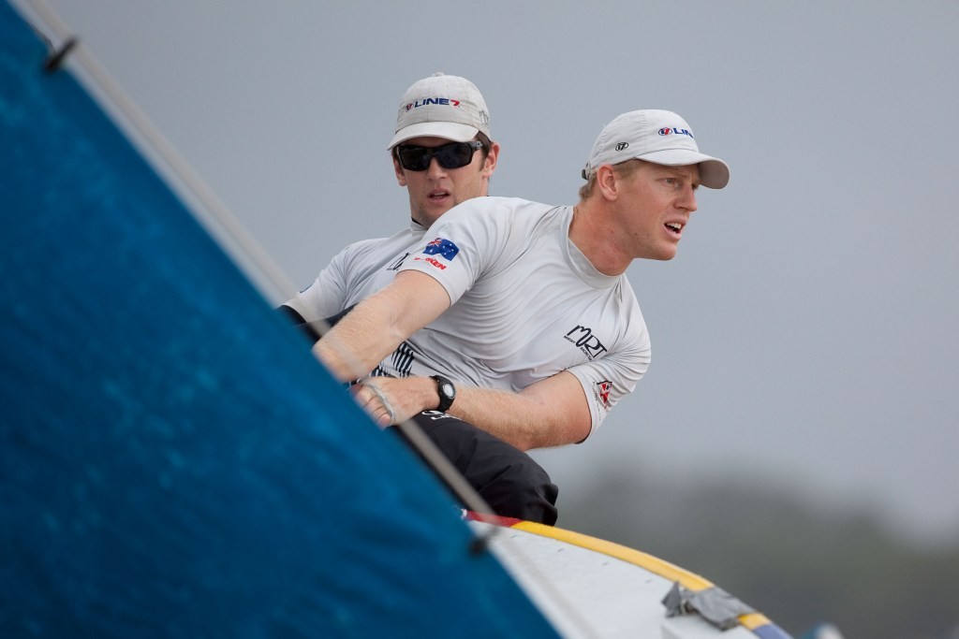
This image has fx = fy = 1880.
<question>Which of the man wearing sunglasses at (368,266) or the surface at (430,413) is the shorter distance from the camera? Tell me briefly.</question>
<answer>The surface at (430,413) is closer to the camera.</answer>
<question>How much distance separates the camera from the black sunglasses at (438,152), in meters? Tell me briefly.</question>
<answer>It's about 3.59 metres away.</answer>
<question>Which would the camera see as farther away: the white sailing shirt at (523,307) or the surface at (394,476)? Tell me briefly.</question>
<answer>The white sailing shirt at (523,307) is further.</answer>
<question>What is the depth value of the white baseball cap at (654,146), in meters? Tell me briefly.</question>
<answer>I'd estimate 3.29 metres.</answer>
<question>Okay, the surface at (528,231) versus the surface at (225,284): which one's closer to the camera? Tell me briefly.</question>
<answer>The surface at (225,284), it seems.</answer>
